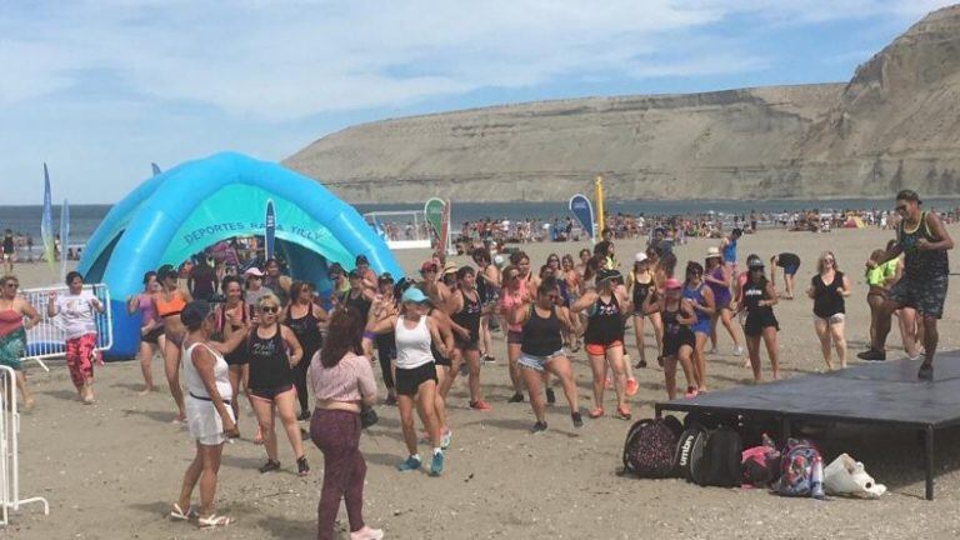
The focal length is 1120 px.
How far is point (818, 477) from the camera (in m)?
7.301
